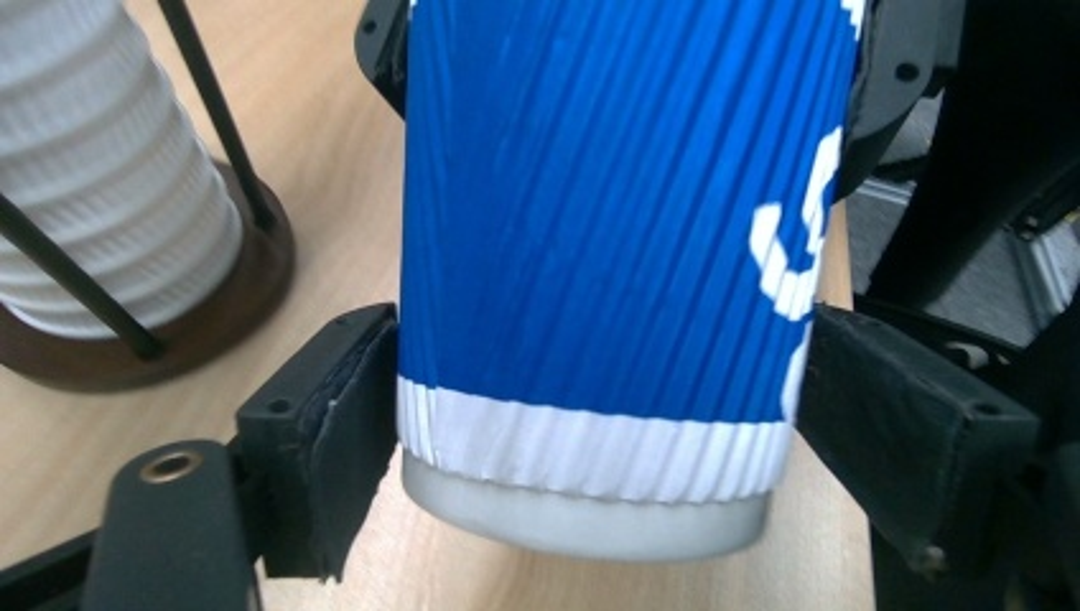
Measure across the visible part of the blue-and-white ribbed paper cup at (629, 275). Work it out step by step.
True size ≈ 5.0 cm
Endpoints: (402, 268), (815, 282)
Size in the image = √((815 − 402)² + (282 − 268)²) = 413 px
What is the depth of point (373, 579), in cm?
16.5
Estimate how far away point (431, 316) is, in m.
0.07
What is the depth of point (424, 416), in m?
0.07
